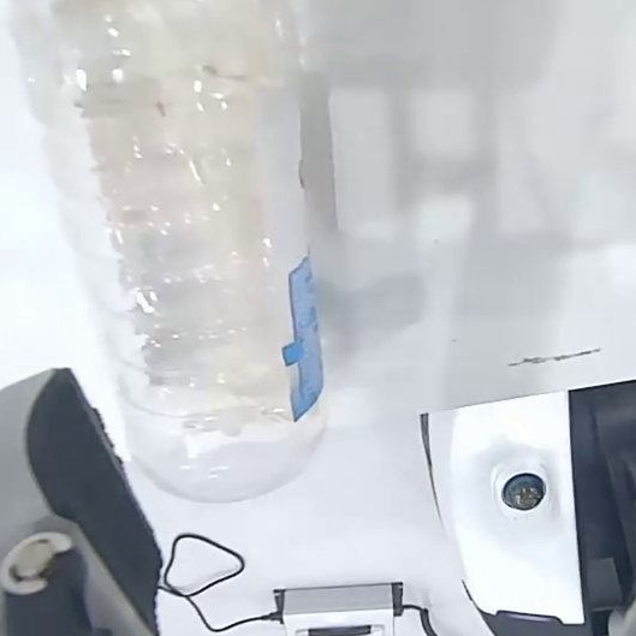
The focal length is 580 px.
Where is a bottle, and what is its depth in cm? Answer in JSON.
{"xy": [159, 52], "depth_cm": 12.2}
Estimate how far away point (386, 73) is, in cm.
17.1
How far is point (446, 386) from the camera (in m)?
0.240
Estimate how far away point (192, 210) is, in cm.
13.8
